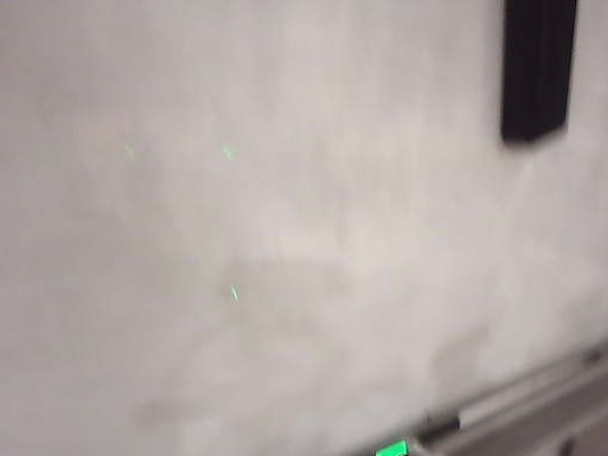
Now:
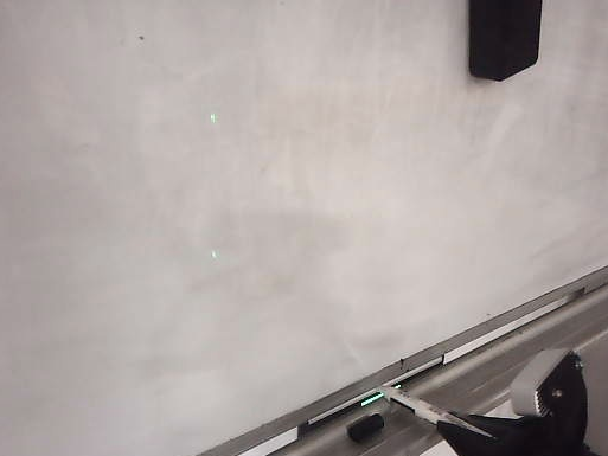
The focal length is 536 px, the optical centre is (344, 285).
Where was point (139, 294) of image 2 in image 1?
[179, 336]
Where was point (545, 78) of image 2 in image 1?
[572, 146]
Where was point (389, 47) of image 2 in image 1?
[428, 114]
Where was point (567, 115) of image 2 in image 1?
[590, 181]
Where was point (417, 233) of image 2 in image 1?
[444, 288]
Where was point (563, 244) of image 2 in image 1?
[583, 305]
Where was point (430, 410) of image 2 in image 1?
out of view
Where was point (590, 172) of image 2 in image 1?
out of view
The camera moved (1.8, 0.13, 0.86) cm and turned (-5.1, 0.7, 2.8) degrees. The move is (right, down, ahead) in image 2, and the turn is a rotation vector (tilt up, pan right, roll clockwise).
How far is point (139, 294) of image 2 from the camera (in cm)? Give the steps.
Same point in image 1: (179, 336)
Lens distortion: small
Corrected for the turn = (179, 336) rotated by (5.1, -0.7, -2.8) degrees = (174, 296)
Disparity in x = 174 - 139 = 35 px
Pixels from centre = 174 - 344 = -170 px
Depth = (focal length * move right - pixels from centre * move ahead) / disparity = (536 * 1.8 - (-170) * 0.86) / 35 = (964.8 - (-146.2)) / 35 = 1111 / 35 = 31.7 cm
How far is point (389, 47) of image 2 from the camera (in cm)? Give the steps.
Same point in image 1: (428, 114)
Lens distortion: small
Corrected for the turn = (428, 114) rotated by (5.1, -0.7, -2.8) degrees = (414, 56)
Disparity in x = 414 - 389 = 25 px
Pixels from centre = 414 - 344 = 70 px
Depth = (focal length * move right - pixels from centre * move ahead) / disparity = (536 * 1.8 - 70 * 0.86) / 25 = (964.8 - 60.2) / 25 = 904.6 / 25 = 36.2 cm
